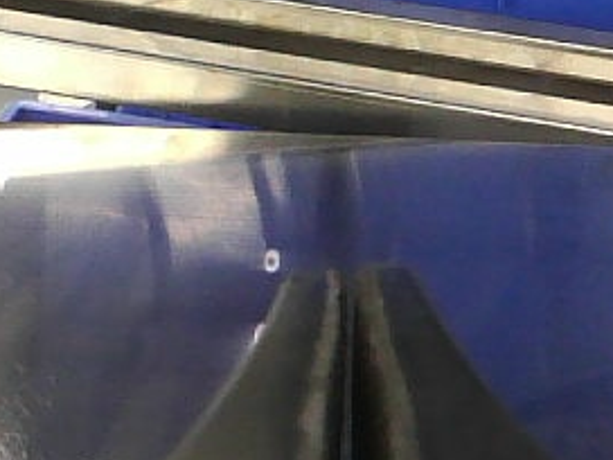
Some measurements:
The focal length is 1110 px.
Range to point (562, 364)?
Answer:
Point (562, 364) sits about 50.2 cm away.
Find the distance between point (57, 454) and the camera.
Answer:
It's about 49.2 cm away.
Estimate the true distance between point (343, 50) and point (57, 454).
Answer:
I'd say 31.0 cm.
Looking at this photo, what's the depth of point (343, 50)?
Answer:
Roughly 68.8 cm.
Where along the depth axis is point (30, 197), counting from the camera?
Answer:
The depth is 64.3 cm.
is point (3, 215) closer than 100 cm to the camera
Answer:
yes
